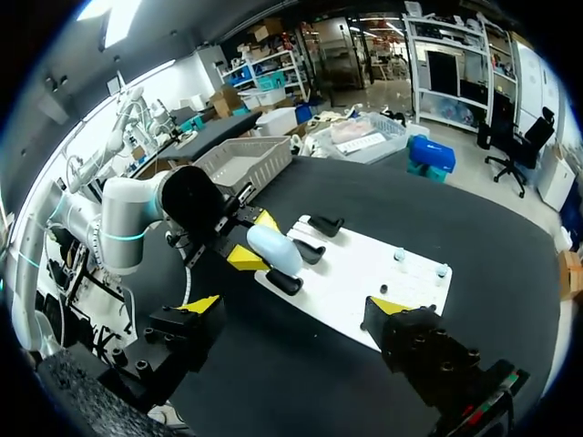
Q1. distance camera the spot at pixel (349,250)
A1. 12.0 inches

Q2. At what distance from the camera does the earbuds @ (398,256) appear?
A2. 10.5 inches

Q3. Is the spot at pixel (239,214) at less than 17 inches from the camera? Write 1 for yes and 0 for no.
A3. 1

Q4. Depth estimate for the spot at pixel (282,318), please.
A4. 10.6 inches

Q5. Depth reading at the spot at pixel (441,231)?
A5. 11.0 inches

